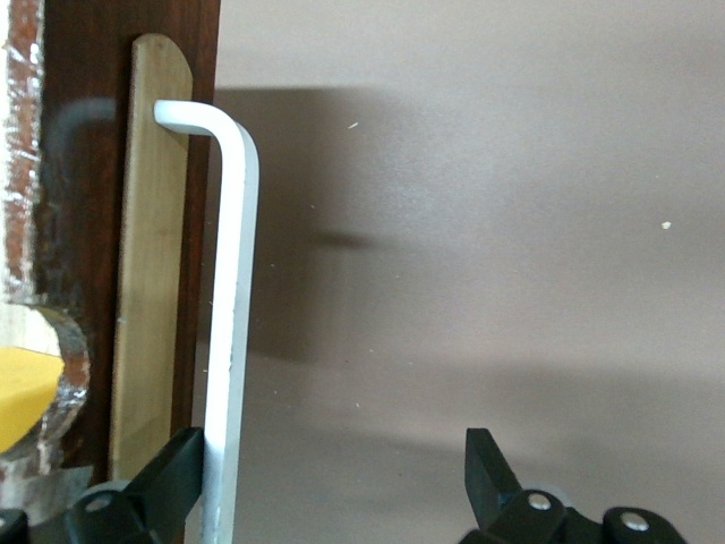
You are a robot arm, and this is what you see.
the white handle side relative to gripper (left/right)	Left
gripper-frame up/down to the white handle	113 mm up
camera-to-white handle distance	135 mm
